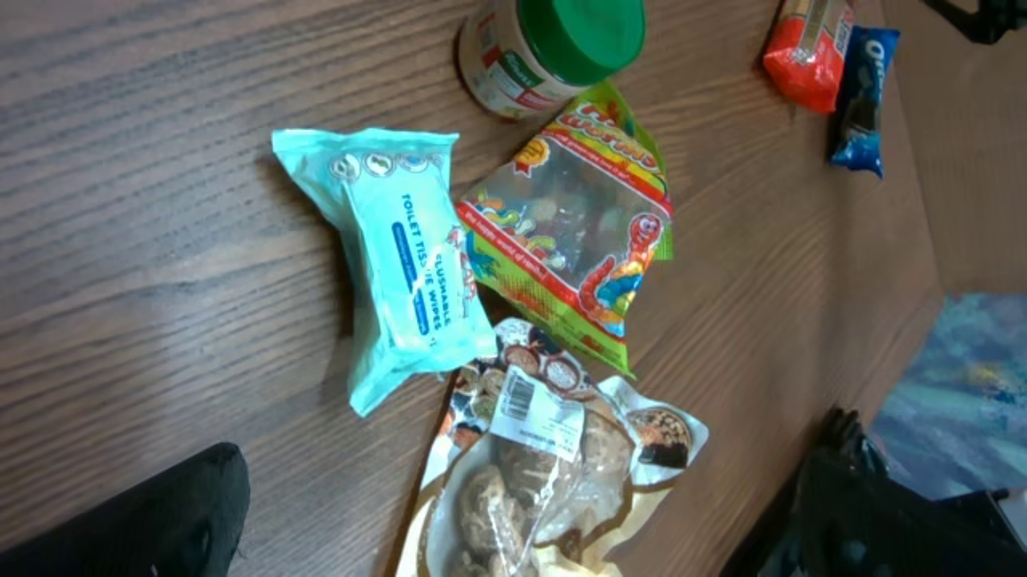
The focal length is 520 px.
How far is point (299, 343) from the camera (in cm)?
23.9
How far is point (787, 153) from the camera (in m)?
0.52
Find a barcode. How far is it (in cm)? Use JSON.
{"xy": [522, 390], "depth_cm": 28.2}
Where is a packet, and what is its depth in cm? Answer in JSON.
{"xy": [369, 173], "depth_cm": 22.0}
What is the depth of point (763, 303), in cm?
48.1
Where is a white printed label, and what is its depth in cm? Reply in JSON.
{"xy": [536, 419], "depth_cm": 27.5}
